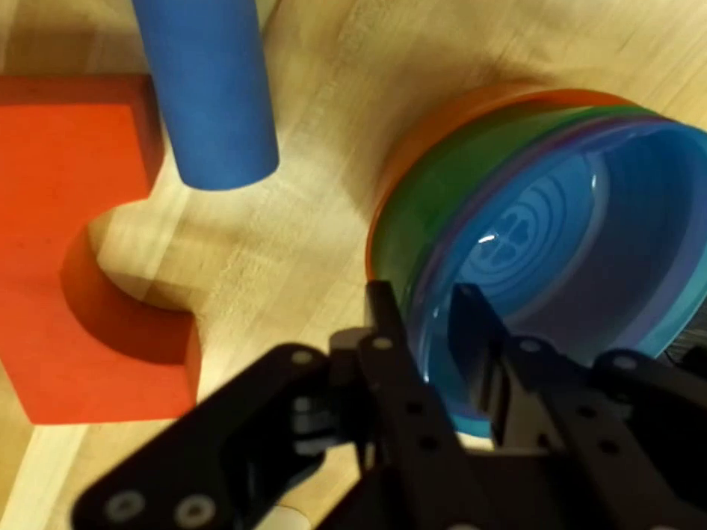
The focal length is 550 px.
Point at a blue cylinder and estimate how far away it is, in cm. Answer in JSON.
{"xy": [196, 24], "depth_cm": 16.5}
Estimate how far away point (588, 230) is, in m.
0.22
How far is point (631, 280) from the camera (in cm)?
20.7
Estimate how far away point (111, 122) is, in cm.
18.2
